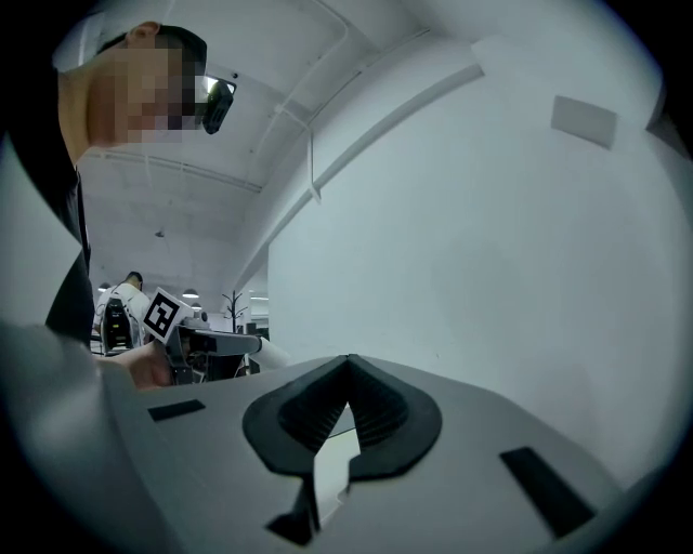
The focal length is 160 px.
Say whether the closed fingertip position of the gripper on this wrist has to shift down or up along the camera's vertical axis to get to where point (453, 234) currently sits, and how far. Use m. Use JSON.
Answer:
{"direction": "up", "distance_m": 0.190}

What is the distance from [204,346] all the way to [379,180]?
866 mm

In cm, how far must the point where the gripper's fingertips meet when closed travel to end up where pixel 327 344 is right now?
84.1

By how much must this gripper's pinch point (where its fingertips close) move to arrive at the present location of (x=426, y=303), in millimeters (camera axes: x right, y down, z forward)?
(274, 44, 421)

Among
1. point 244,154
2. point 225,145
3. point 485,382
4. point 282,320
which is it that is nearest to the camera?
point 485,382

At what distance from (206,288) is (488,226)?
7.472 m

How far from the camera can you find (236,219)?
125.07 inches

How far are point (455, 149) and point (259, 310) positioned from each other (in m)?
5.994

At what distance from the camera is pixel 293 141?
161.9 cm

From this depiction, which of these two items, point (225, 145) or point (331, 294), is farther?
point (225, 145)

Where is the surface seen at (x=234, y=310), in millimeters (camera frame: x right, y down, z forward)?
(-1642, 498, 2045)

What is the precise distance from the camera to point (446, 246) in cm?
49.4

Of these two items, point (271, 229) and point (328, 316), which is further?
point (271, 229)

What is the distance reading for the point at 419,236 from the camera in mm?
567

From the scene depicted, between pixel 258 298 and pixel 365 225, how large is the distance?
207.99 inches

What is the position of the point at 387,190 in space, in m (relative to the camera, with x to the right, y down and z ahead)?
(0.176, -0.387, 0.687)

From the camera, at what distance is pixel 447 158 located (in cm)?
49.1

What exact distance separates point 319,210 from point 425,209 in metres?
0.733

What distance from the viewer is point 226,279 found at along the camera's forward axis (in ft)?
14.506

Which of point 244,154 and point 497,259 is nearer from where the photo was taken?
point 497,259

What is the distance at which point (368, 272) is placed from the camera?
0.720m

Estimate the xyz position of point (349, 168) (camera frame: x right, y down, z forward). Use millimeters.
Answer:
(4, -660, 898)

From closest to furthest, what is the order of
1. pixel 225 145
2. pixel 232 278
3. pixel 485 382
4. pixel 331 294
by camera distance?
pixel 485 382 → pixel 331 294 → pixel 225 145 → pixel 232 278

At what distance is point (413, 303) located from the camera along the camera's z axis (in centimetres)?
56.1

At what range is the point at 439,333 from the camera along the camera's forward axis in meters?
0.481

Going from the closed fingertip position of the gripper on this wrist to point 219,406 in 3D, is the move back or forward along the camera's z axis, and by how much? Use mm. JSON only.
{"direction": "back", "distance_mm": 65}

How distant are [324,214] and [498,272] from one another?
0.961m
